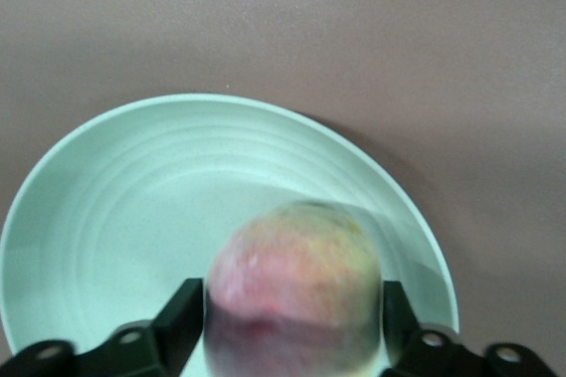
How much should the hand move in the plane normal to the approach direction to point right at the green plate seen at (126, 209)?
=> Move 88 mm to the left and 28 mm up.
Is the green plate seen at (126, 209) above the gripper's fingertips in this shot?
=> Yes.
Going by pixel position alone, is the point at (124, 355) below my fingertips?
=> Yes.
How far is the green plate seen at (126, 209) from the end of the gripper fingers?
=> 99 mm from the fingertips.
